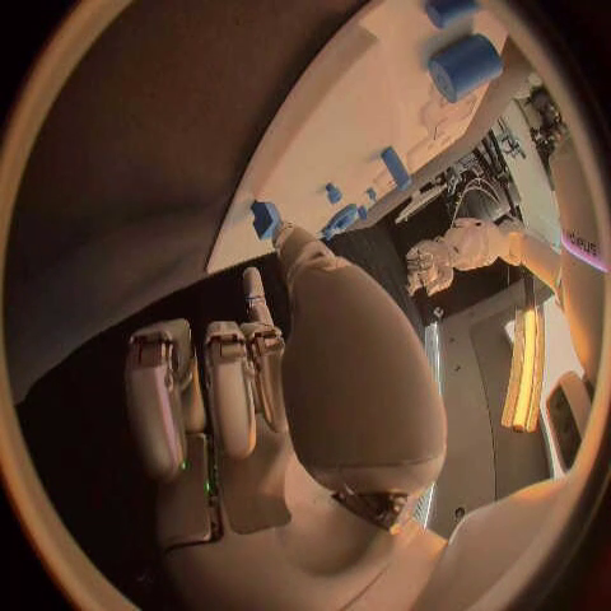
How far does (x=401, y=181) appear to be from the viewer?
0.142 meters

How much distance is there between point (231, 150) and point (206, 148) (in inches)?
0.67

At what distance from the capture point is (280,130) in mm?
85

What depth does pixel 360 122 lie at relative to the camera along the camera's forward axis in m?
0.093

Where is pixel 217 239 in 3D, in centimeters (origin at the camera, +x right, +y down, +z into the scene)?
(-8.2, -5.2, 15.4)

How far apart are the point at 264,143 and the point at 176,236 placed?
0.091 m

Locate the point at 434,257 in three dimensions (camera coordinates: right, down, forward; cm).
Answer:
(32.1, -9.2, 33.1)

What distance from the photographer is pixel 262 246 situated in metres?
0.229

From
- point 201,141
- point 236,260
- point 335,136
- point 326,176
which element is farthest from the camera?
point 236,260

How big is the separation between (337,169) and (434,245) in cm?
37.0

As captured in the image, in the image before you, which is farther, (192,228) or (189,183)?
(192,228)

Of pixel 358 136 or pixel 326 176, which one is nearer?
pixel 358 136

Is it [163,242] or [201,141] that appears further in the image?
[163,242]

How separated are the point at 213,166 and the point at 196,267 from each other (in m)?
0.113

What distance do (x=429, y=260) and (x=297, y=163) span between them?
37.9cm

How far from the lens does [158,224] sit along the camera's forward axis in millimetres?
94

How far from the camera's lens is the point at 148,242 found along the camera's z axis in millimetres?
98

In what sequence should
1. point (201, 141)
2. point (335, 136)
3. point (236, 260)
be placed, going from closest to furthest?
point (201, 141) < point (335, 136) < point (236, 260)

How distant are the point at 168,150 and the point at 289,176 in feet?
0.269

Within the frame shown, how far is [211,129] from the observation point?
0.068 m

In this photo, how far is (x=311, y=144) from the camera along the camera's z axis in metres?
0.094

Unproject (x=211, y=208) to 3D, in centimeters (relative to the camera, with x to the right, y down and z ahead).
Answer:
(-7.1, -6.3, 12.0)

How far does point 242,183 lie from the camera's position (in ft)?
0.375
